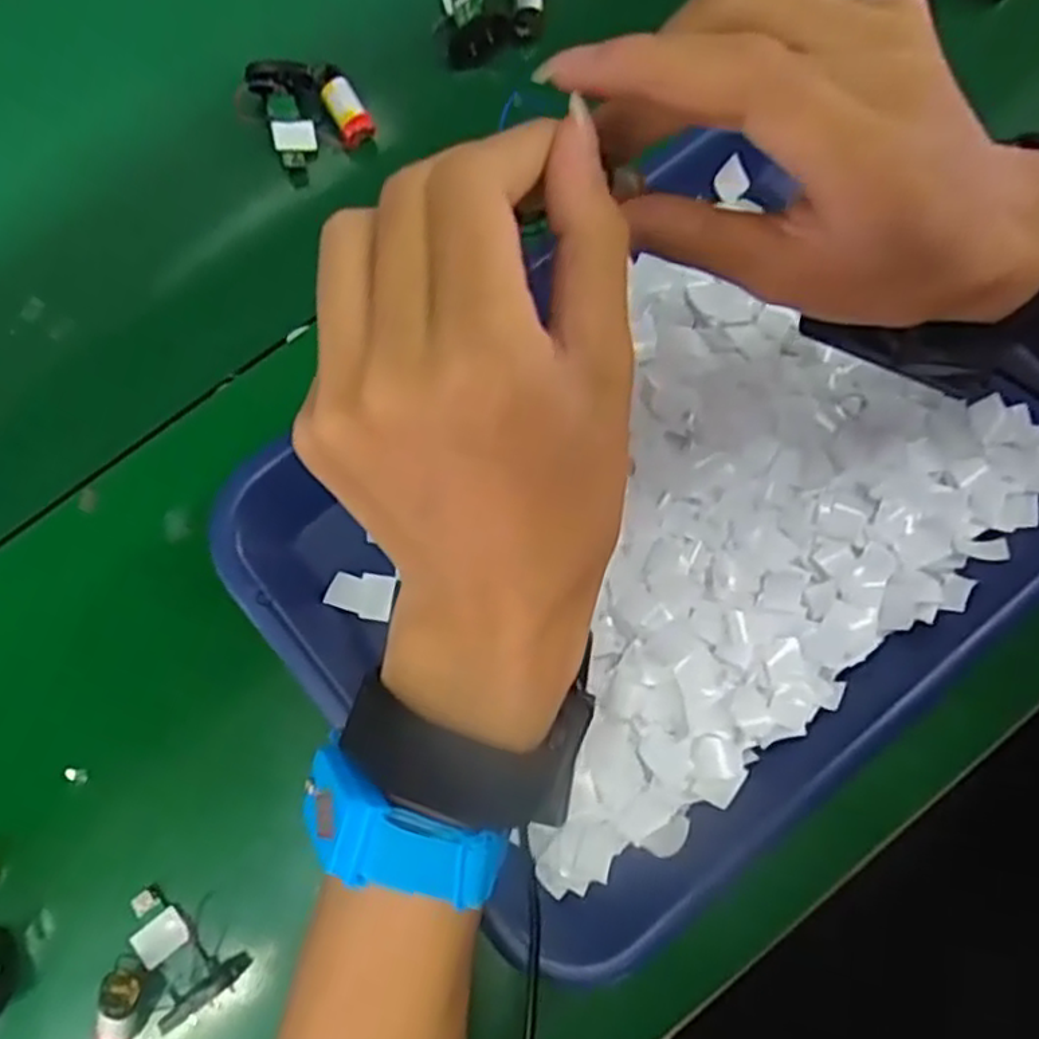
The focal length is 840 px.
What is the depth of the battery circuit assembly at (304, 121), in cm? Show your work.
Endpoints: (247, 66), (308, 181)
Physical size: about 6.4 cm
Size in pixels = sqrt((308 - 247)^2 + (181 - 66)^2) = 130 px
Distance = focal length * physical size / size in pixels = 840 * 6.4 / 130 = 41.4 cm
